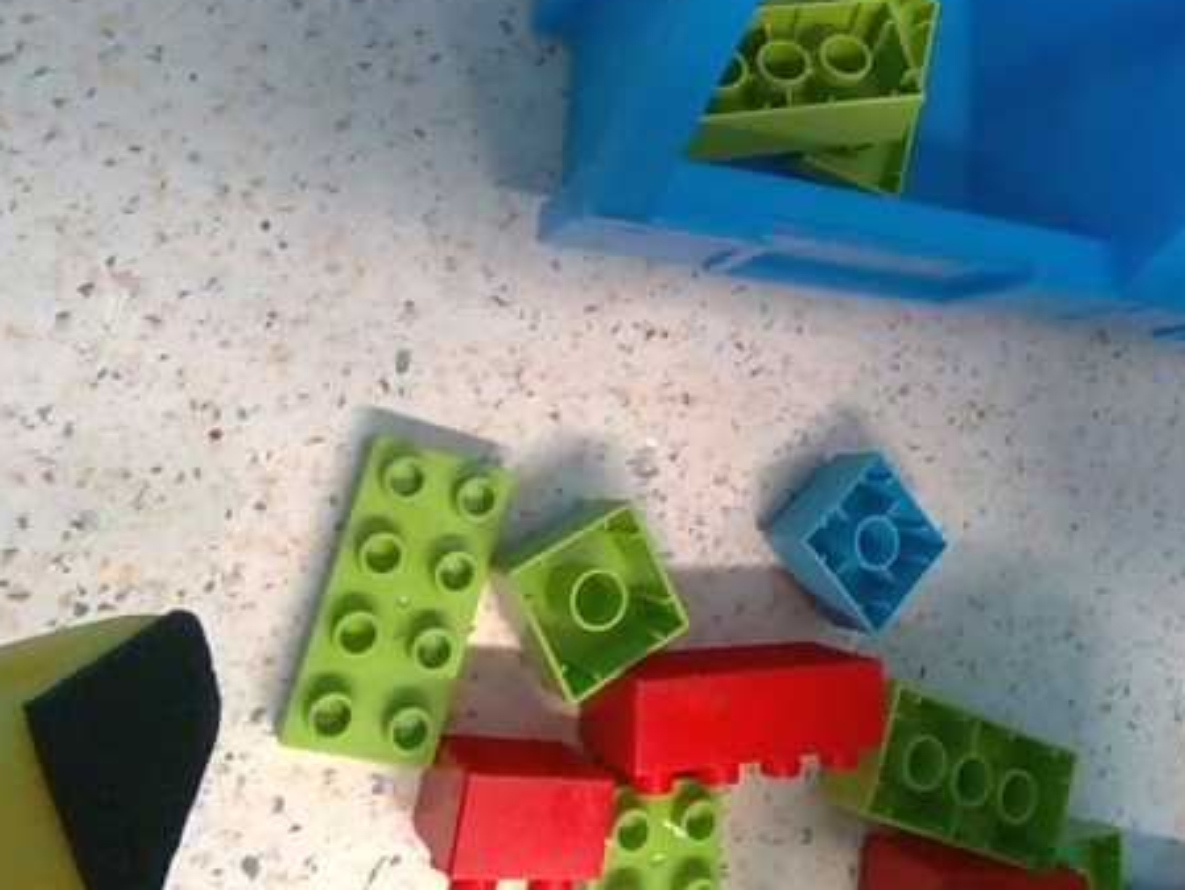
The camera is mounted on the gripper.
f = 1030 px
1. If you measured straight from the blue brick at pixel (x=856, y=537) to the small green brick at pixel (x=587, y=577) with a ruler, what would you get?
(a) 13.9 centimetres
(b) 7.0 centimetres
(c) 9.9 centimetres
b
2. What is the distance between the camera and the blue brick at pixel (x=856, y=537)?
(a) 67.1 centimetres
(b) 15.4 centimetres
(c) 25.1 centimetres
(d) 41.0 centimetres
c
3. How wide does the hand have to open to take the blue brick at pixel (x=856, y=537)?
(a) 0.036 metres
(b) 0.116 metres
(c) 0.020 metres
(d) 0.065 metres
a
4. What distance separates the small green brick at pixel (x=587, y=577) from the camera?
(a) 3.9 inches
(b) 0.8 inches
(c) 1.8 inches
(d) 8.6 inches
d
